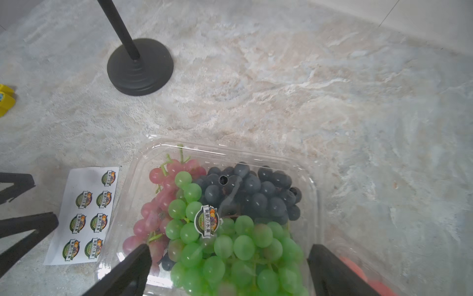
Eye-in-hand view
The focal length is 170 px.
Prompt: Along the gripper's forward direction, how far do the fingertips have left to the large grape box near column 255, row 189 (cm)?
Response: roughly 8.2cm

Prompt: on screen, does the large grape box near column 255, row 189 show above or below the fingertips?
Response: above

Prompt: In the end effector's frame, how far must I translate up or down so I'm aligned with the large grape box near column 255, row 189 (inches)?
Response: down 0.8in

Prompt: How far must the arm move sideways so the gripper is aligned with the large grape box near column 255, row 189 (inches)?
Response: right 1.1in

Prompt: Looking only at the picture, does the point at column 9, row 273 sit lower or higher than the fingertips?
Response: lower

